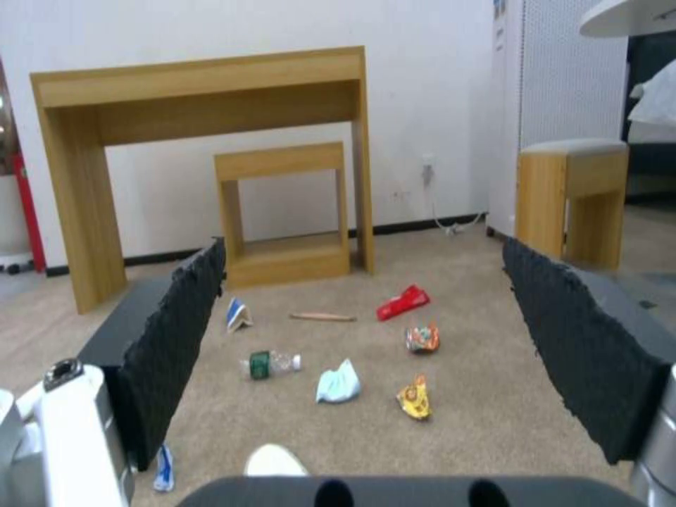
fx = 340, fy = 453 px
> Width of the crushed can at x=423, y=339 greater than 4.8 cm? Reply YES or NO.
YES.
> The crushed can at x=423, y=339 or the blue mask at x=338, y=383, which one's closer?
The blue mask.
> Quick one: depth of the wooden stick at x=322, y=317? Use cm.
About 127 cm.
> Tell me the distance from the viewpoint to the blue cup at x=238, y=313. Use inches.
About 49 in.
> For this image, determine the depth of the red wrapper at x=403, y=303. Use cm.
About 126 cm.
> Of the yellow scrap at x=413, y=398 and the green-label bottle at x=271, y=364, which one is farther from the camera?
The green-label bottle.
